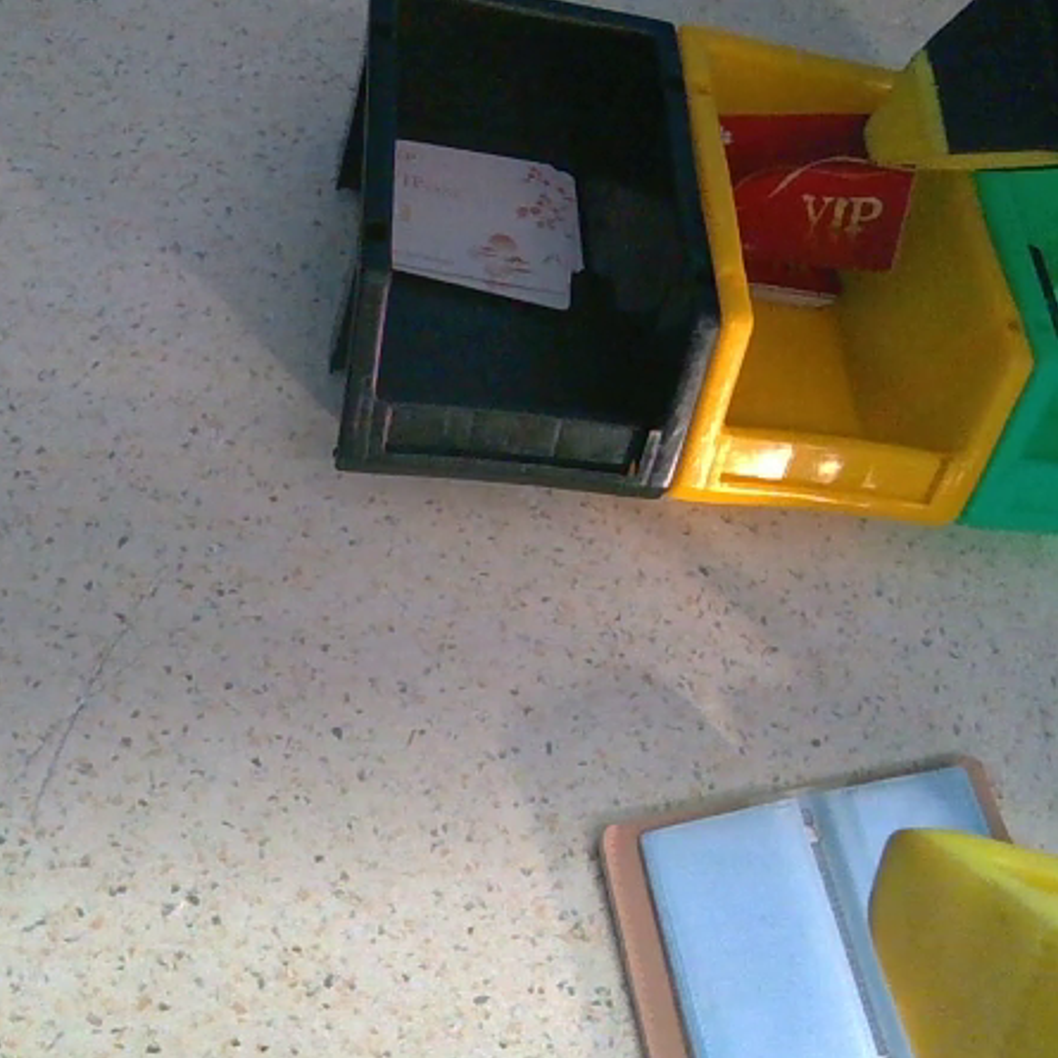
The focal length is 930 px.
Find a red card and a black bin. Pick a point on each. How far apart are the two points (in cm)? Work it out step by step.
Red card: at (816, 205), depth ≈ 36.6 cm
Black bin: at (521, 70), depth ≈ 36.6 cm
Difference in the image plane ≈ 12.9 cm
Depth difference = 36.6 − 36.6 = 0.0 cm
Total distance = √(difference in the image plane² + depth difference²) = √(12.9² + 0.0²) = 12.9 cm
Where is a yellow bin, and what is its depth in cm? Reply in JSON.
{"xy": [868, 402], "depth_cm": 38.9}
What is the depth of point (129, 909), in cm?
27.3
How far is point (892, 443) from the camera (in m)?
0.37
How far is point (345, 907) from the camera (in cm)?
28.5
